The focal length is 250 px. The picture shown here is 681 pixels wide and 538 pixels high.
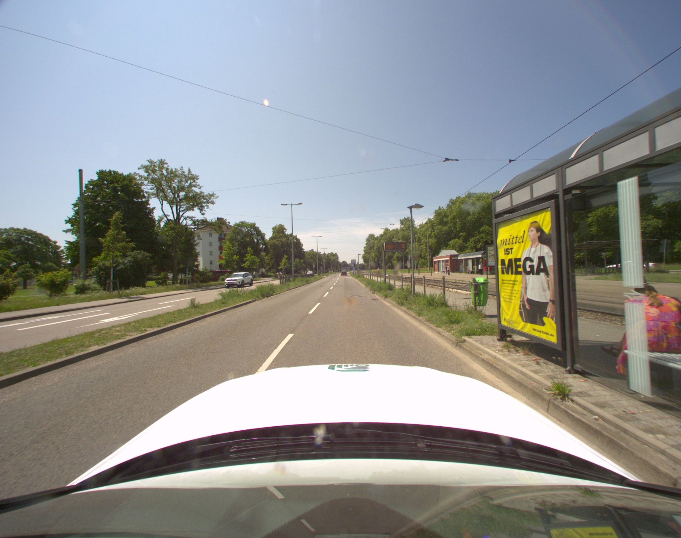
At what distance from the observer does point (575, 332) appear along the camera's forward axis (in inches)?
122

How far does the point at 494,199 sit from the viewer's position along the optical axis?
446cm

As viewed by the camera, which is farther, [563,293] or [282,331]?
[282,331]

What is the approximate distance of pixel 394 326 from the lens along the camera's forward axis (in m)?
6.75

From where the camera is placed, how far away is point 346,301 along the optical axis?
42.6ft

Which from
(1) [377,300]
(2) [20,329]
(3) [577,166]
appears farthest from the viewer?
(1) [377,300]

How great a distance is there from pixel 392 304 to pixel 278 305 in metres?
5.03

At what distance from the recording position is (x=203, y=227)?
35313mm

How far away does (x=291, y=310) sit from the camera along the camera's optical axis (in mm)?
10130

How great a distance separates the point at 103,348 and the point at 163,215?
3445 centimetres

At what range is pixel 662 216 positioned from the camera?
43065 millimetres

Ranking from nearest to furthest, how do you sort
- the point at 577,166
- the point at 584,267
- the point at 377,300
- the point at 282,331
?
1. the point at 577,166
2. the point at 282,331
3. the point at 377,300
4. the point at 584,267

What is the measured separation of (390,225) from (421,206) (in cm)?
1406

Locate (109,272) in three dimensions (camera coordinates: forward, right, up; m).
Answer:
(22.86, -21.11, -0.46)

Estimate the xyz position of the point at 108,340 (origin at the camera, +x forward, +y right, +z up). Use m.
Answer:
(5.54, -5.14, -1.56)

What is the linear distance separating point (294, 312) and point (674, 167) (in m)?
9.20

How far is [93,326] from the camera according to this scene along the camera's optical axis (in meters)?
7.64

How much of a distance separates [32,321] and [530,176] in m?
16.1

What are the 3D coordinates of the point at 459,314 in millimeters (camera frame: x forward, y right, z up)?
(6418, 2881, -1179)

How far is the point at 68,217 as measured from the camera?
27.8 metres

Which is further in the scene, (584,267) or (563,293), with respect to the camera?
(584,267)

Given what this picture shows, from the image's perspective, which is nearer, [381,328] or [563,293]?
[563,293]

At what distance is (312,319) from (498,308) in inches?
209
